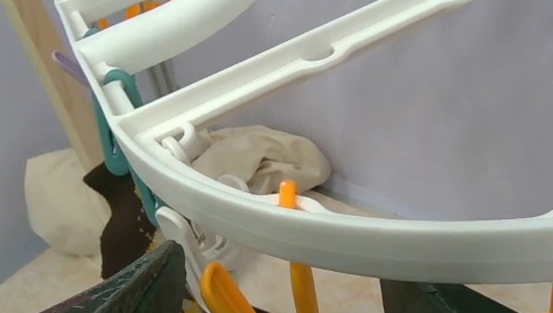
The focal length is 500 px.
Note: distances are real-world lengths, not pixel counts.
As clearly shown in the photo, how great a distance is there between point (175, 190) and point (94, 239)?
0.594 metres

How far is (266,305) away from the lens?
1.995ft

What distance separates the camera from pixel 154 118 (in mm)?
164

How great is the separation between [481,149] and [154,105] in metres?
0.503

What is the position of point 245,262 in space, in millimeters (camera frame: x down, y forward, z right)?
(145, 671, -42)

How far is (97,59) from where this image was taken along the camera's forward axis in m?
0.206

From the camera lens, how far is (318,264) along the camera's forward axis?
0.116 meters

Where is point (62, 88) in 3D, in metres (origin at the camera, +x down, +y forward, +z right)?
(-0.051, 0.383, -0.162)

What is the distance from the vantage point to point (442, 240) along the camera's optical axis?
0.101 m

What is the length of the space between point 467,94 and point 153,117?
0.473m

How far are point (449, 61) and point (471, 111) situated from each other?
65 millimetres

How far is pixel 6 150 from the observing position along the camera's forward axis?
2.374 ft

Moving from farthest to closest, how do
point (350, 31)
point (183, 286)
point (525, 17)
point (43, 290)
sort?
point (43, 290) → point (525, 17) → point (350, 31) → point (183, 286)

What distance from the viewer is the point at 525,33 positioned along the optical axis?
481 millimetres

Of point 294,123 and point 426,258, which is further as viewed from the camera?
point 294,123

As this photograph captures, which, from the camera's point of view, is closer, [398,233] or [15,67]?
[398,233]

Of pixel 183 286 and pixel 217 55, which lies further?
pixel 217 55

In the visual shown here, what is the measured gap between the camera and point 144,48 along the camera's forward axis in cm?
21.2

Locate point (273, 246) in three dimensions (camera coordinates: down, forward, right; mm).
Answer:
(22, 121, -1)

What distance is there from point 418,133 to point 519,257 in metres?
0.548

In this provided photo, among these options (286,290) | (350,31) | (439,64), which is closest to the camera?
(350,31)

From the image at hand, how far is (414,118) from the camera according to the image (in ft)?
2.040

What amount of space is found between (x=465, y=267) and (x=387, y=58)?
0.527m
